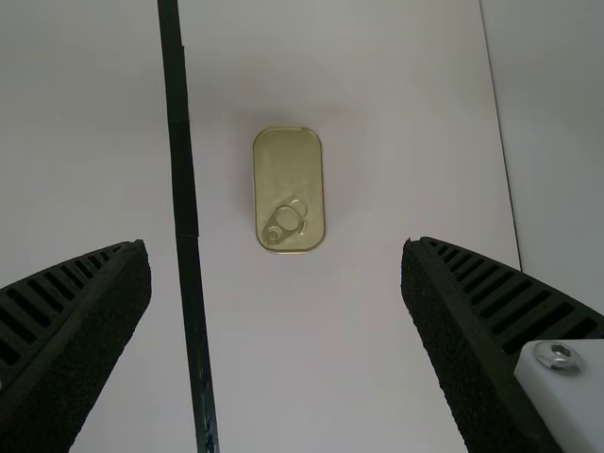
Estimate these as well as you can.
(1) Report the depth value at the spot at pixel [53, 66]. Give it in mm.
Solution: 325 millimetres.
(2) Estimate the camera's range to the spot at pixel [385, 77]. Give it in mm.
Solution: 360 millimetres.
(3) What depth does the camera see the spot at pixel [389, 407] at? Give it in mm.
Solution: 330 millimetres.
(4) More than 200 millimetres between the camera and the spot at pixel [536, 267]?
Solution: Yep.
